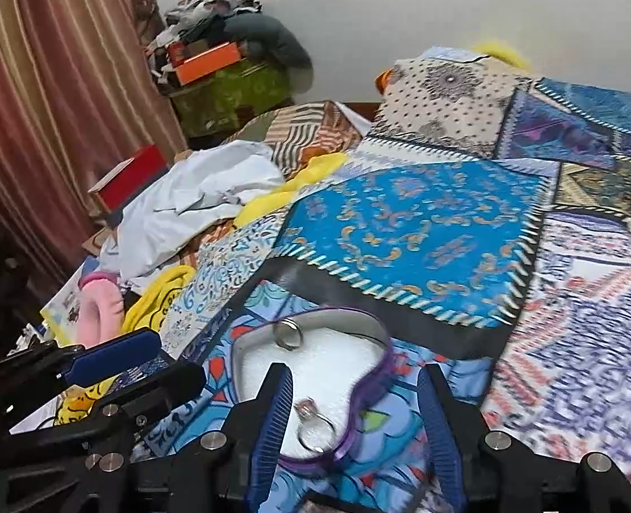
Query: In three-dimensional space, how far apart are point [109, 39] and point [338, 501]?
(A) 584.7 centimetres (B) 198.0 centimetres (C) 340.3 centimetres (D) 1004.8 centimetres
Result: (B) 198.0 centimetres
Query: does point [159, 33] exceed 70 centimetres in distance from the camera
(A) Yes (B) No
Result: (A) Yes
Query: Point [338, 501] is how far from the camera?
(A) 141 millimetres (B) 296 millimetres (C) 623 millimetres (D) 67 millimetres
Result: (A) 141 millimetres
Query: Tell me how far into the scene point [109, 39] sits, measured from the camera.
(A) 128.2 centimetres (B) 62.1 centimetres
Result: (A) 128.2 centimetres
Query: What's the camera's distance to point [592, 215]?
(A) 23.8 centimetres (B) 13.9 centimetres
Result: (A) 23.8 centimetres
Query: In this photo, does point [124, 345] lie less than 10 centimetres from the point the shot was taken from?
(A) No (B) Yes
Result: (A) No
